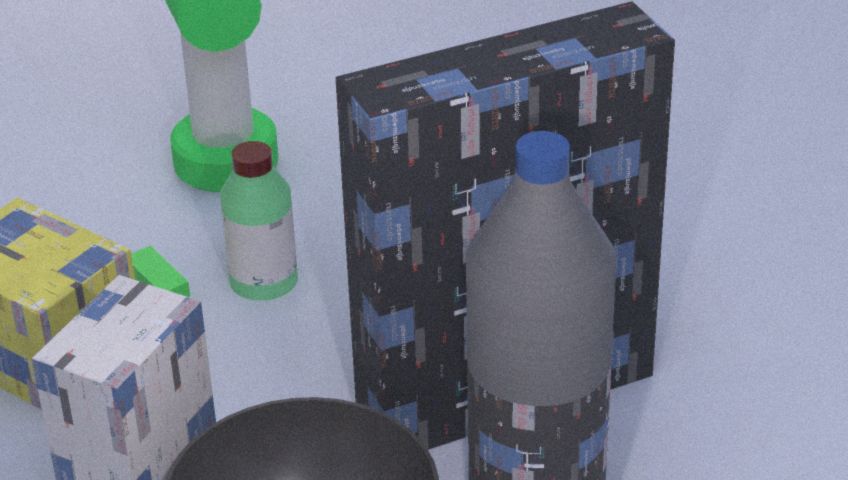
Input: Work out which of the bottle at column 539, row 327 and the block at column 158, row 272 is closer to the camera.
Output: The bottle.
Input: From the camera, how far is the box at column 459, row 166? A rough figure will do.
Output: About 116 cm.
Input: Tell me which of pixel column 533, row 266 and pixel column 312, row 439 sits nearer to the lens.
Output: Pixel column 533, row 266.
Input: Which is closer to the camera if you compare pixel column 437, row 151 and pixel column 698, row 192?
Output: Pixel column 437, row 151.
Input: Depth comparison between pixel column 610, row 441 and pixel column 540, row 446: which is farther?
Output: Pixel column 610, row 441.
Input: Please report the distance between the lens and pixel column 524, row 67. A rough figure will do.
Output: About 115 cm.
Input: Checking: how far is pixel column 524, row 67 from the box at column 459, row 166? A rough figure will do.
Output: About 7 cm.
